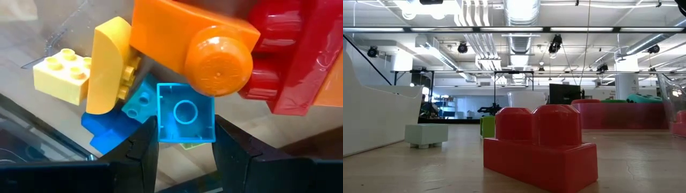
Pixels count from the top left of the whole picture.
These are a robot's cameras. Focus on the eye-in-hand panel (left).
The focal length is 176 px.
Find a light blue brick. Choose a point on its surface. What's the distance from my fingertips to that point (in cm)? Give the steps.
Where the fingertips would meet: pixel (187, 125), depth ≈ 10.9 cm
Light blue brick: pixel (185, 120), depth ≈ 9.7 cm
Ahead = object depth - fingertip depth = 9.7 - 10.9 = -1.2 cm
Right of the fingertips ≈ -0.2 cm
Down from the fingertips ≈ -0.5 cm
Straight-line distance = √(ahead² + right² + down²) = √((-1.2)² + (-0.2)² + (-0.5)²) = 1.3 cm
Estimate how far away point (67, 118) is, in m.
0.186
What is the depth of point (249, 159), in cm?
6.1
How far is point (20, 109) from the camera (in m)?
0.189
